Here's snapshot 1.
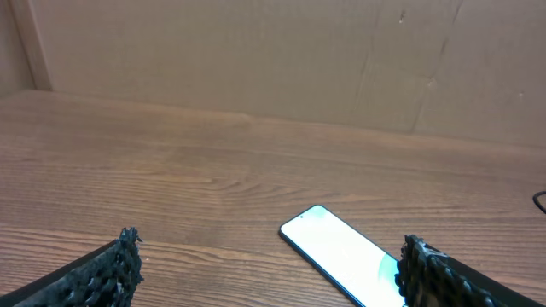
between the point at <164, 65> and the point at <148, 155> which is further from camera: point at <164, 65>
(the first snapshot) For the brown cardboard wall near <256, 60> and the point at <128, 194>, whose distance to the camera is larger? brown cardboard wall near <256, 60>
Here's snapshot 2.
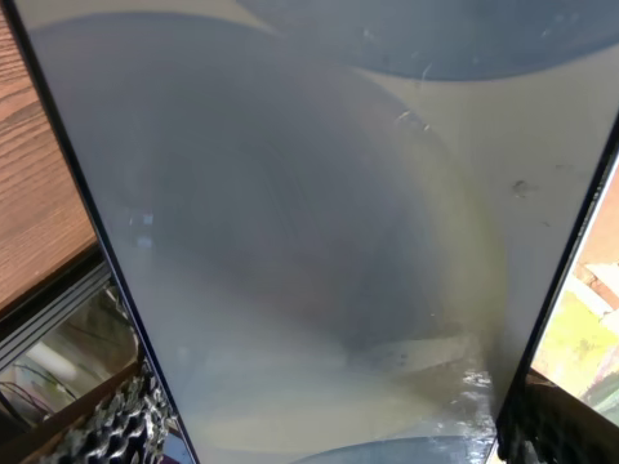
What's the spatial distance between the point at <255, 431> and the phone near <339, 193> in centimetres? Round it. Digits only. 6
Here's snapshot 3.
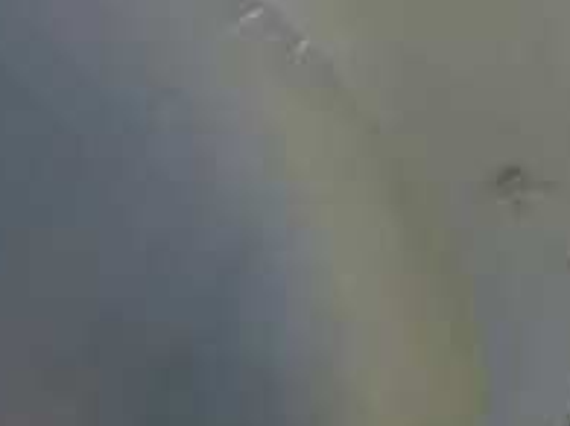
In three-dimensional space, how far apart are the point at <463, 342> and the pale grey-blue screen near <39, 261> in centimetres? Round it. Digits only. 3
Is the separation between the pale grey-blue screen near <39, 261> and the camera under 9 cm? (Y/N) Y.
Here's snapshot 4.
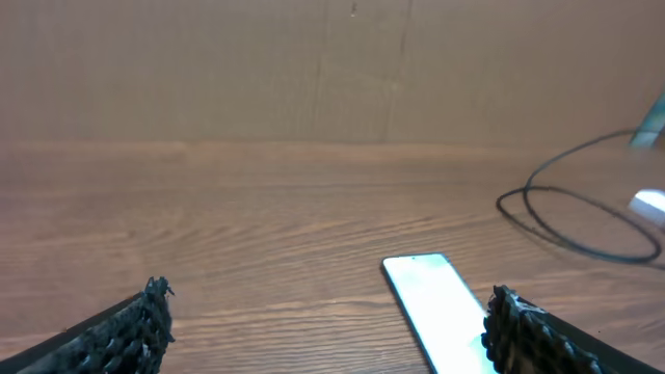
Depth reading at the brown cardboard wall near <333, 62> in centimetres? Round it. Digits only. 58
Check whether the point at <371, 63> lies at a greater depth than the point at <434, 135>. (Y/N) N.
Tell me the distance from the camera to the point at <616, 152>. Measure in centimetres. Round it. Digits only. 78
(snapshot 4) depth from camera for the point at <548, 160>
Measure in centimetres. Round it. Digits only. 69
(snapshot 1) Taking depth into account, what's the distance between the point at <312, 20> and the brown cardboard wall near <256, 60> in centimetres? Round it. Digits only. 13
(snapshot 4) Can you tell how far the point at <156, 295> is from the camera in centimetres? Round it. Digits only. 9
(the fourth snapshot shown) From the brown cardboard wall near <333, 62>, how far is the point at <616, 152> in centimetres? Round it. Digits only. 71
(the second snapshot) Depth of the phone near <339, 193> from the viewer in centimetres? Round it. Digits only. 6
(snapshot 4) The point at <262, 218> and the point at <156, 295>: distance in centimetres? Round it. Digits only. 33
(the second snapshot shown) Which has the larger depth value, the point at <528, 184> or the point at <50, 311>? point at <50, 311>
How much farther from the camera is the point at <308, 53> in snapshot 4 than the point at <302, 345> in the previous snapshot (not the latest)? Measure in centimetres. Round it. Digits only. 49
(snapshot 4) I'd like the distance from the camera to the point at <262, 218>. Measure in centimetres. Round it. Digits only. 41
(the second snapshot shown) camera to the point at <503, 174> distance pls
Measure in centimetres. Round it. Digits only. 6
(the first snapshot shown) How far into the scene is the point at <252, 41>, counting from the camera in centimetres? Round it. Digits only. 55
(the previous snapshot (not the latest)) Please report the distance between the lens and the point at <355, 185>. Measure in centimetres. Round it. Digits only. 6
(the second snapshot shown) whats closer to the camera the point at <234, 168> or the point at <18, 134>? point at <234, 168>
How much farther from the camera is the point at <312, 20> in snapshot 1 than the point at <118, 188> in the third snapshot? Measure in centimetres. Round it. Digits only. 47
